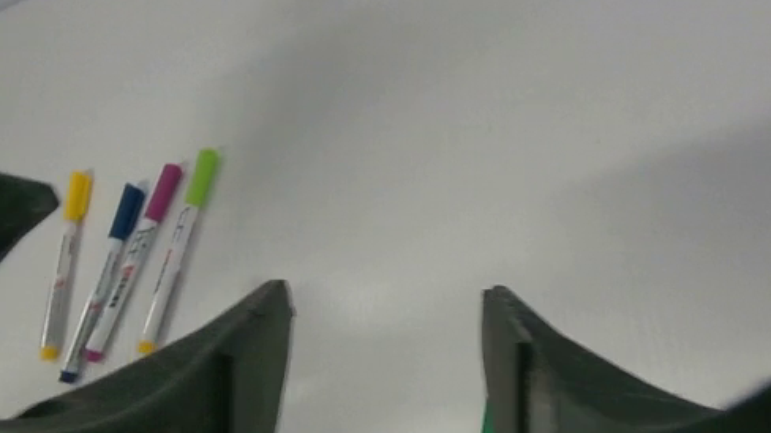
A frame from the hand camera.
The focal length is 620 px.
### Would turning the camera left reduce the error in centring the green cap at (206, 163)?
Yes.

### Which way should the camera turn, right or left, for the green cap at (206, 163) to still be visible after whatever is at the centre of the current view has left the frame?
Left.

